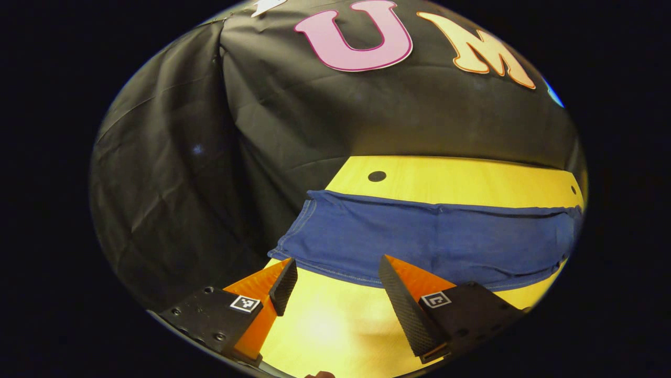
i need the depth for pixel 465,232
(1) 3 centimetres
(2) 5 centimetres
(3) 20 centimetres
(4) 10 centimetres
(3)
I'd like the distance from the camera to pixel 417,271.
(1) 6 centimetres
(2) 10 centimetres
(2)
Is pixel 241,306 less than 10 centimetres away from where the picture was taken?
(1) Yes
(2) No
(1)
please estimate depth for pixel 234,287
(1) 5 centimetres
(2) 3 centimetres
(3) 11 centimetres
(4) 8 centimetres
(4)
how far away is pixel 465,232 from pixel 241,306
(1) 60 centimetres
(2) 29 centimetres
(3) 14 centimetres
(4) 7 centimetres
(2)
